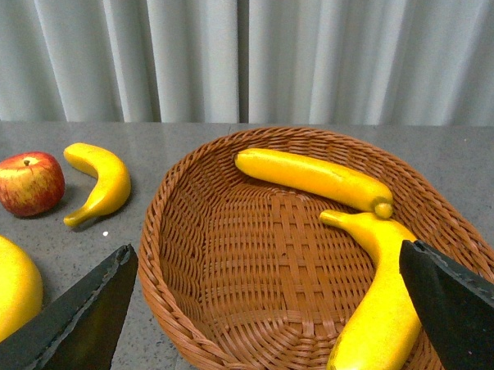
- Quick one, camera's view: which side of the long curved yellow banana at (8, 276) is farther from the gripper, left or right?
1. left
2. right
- 1. left
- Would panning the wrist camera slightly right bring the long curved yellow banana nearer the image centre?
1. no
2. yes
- 1. no
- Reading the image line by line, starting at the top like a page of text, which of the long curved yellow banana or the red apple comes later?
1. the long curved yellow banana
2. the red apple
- 1. the long curved yellow banana
